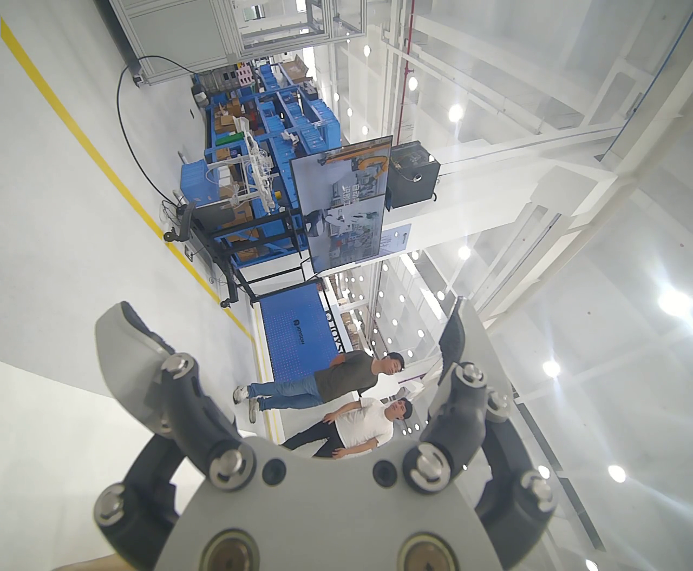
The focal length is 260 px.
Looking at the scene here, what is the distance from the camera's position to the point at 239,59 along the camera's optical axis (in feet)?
7.709

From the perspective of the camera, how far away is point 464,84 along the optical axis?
3.704 metres

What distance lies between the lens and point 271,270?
3444mm

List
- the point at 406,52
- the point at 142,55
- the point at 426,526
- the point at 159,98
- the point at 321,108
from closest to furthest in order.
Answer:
the point at 426,526 < the point at 142,55 < the point at 159,98 < the point at 321,108 < the point at 406,52

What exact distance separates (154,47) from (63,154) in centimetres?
175.2

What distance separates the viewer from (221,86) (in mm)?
3922

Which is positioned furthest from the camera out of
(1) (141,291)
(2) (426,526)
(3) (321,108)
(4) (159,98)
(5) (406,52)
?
(5) (406,52)

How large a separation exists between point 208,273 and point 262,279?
93.2cm

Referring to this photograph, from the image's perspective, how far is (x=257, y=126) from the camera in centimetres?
358.6

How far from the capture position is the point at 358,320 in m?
6.555

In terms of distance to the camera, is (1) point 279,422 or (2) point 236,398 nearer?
(2) point 236,398

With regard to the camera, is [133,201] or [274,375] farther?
[274,375]

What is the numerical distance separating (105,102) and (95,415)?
222.8 cm

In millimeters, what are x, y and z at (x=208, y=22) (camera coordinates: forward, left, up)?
(2049, 1056, 2307)

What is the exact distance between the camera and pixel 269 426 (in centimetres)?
286.5

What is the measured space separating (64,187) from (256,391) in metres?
1.957

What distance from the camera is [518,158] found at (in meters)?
2.967

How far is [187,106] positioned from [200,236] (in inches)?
98.54

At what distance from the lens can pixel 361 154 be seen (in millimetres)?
2008

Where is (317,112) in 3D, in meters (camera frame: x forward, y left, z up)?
(3.245, 0.177, 2.272)

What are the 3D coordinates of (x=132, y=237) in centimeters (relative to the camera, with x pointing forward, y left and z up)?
(149.9, 118.5, 31.6)

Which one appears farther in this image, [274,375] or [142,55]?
[274,375]

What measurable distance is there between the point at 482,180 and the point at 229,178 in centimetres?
291.2
